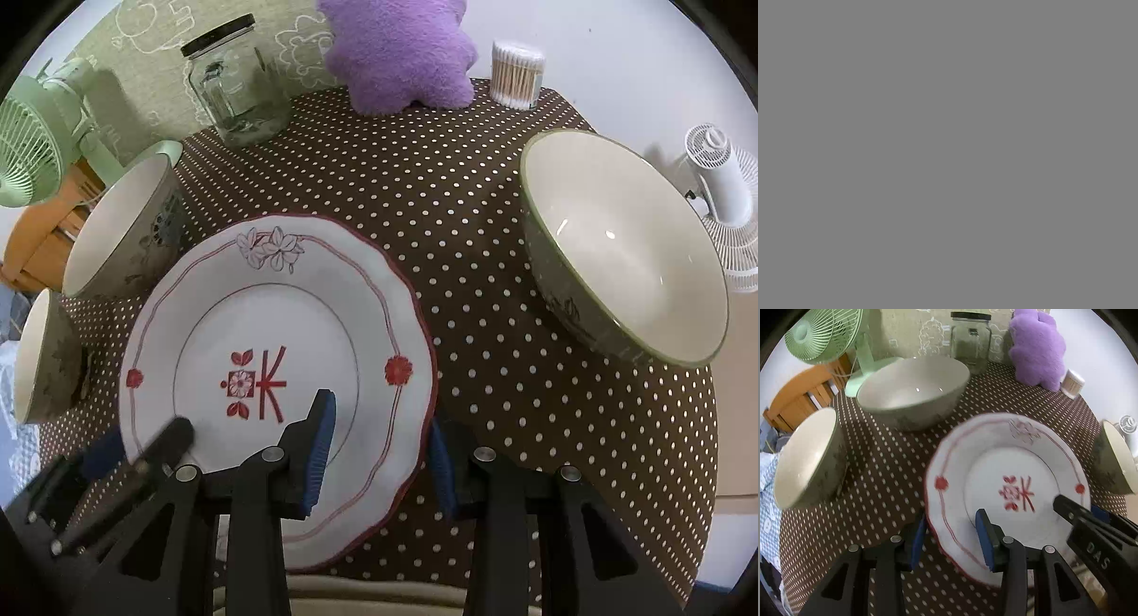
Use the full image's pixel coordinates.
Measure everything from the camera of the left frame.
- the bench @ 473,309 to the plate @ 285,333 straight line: 10 cm
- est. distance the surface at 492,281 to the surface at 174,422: 19 cm
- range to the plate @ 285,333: 14 cm
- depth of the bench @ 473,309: 14 cm
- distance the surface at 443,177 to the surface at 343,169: 8 cm
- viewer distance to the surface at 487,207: 17 cm
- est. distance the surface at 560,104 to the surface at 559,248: 32 cm
